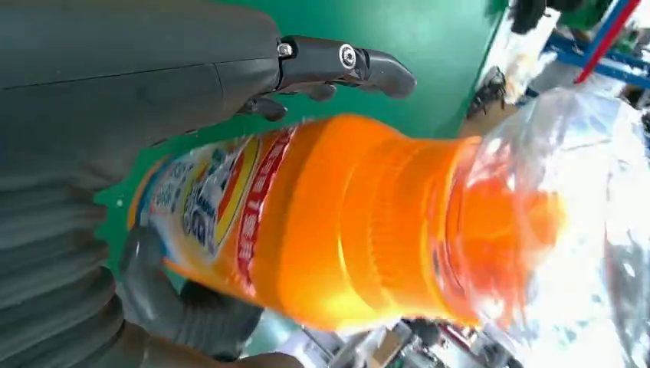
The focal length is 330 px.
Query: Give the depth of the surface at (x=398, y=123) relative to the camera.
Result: 23.9 in
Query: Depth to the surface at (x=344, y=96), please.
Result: 17.1 in
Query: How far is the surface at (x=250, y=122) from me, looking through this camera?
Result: 13.4 in
